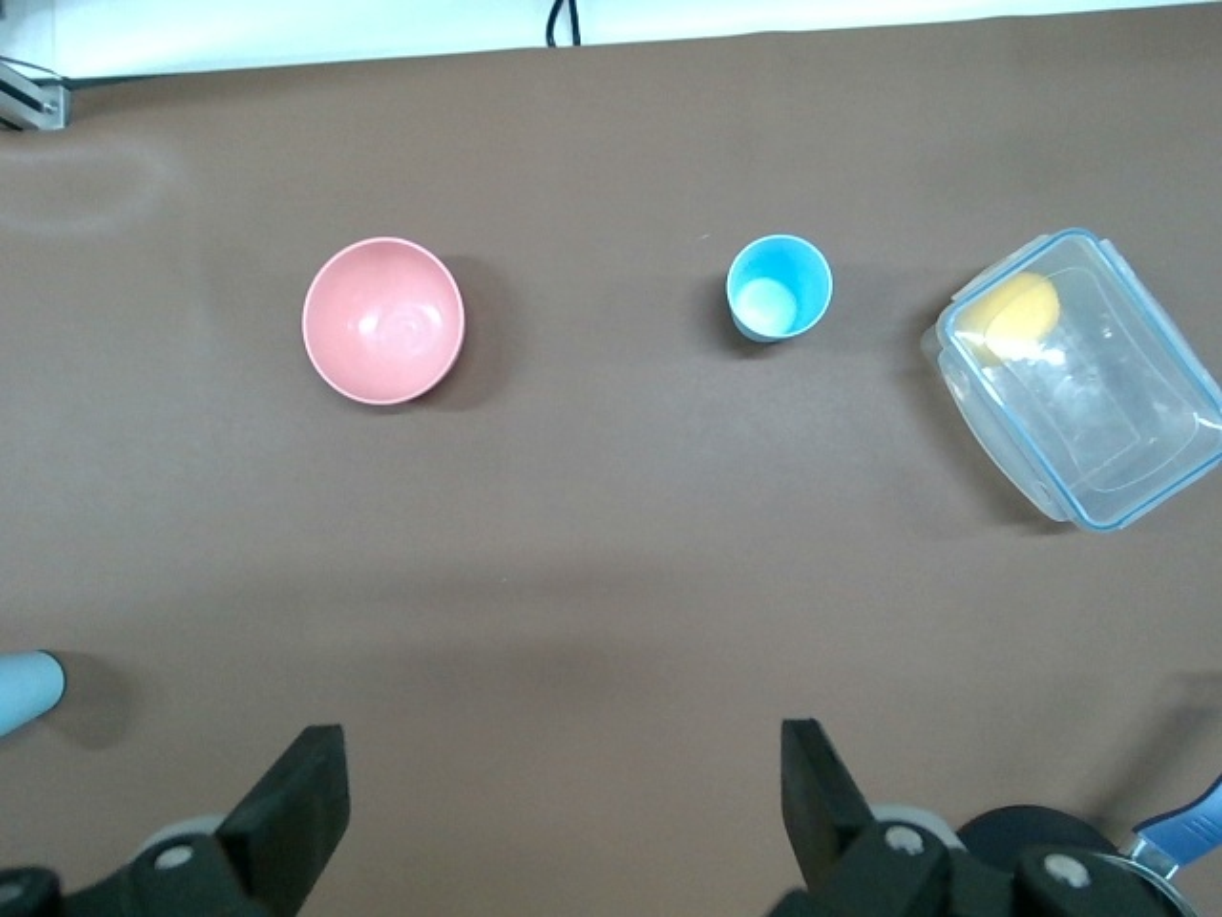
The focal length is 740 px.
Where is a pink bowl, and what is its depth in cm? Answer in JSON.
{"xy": [384, 319], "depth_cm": 63.0}
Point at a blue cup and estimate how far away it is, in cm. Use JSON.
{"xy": [778, 281], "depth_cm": 61.0}
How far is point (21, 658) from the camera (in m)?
0.639
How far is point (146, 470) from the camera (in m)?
0.662
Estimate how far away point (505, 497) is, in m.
0.637
